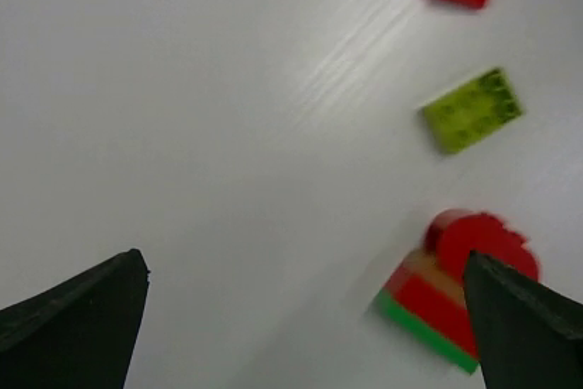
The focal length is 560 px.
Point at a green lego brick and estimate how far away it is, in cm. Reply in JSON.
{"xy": [478, 108], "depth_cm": 30.8}
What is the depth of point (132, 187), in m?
0.319
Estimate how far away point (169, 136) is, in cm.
31.8
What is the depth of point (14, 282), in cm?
32.0
